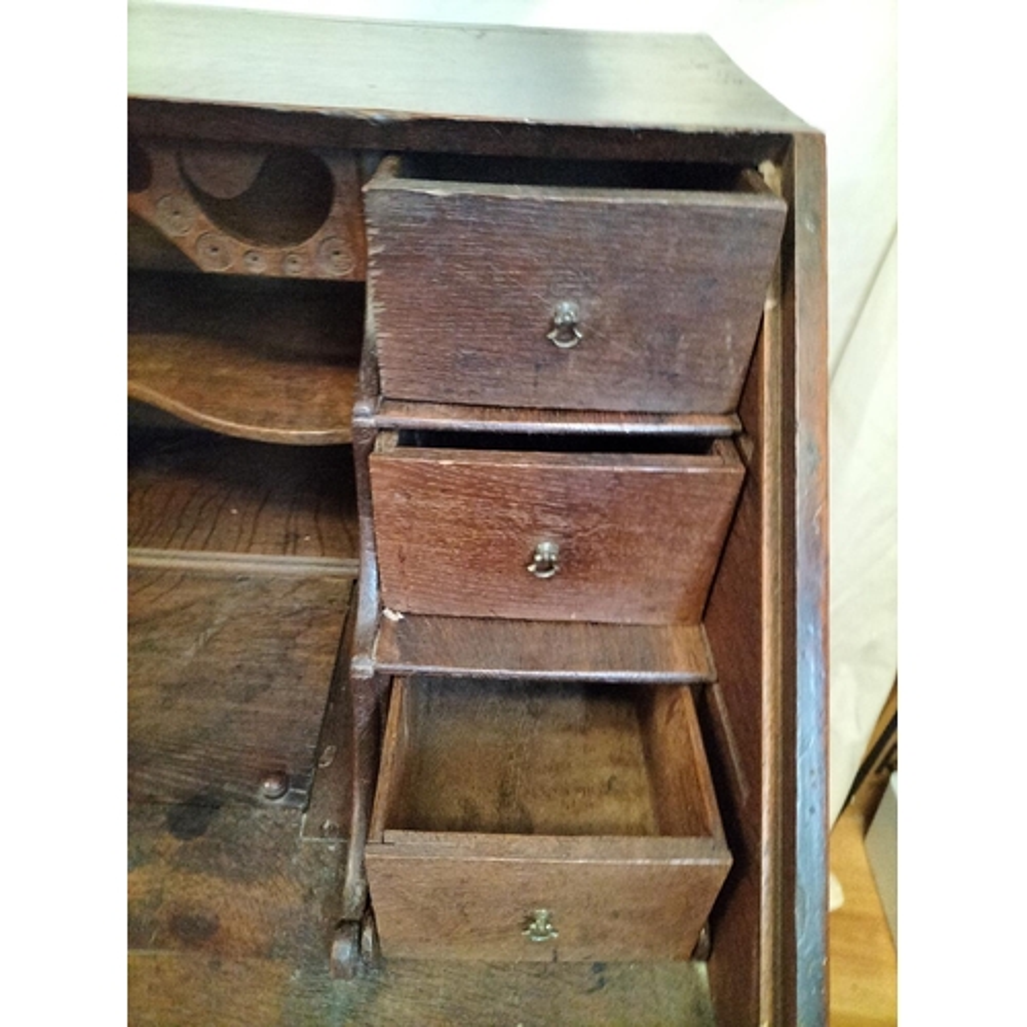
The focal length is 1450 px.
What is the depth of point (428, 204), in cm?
73.6
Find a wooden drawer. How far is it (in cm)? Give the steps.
Position in the image: (580, 255)
Opposite edges: (370, 280), (765, 288)
Size in the image = √((765 − 370)² + (288 − 280)²) = 395 px
Actual size ≈ 21.0 cm
Distance from the camera = focal length × actual size / size in the image = 1450 × 21.0 / 395 = 77.1 cm
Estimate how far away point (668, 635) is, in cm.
90.7
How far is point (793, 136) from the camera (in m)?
0.776
